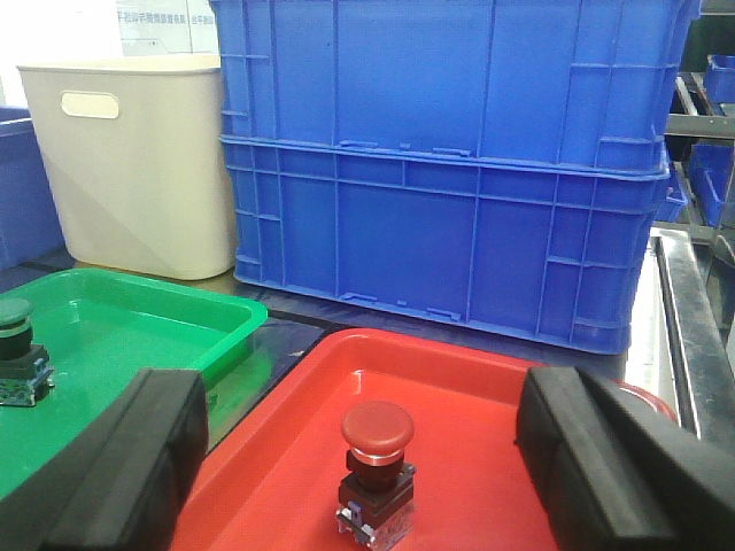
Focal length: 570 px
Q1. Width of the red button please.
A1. 3.5 centimeters.

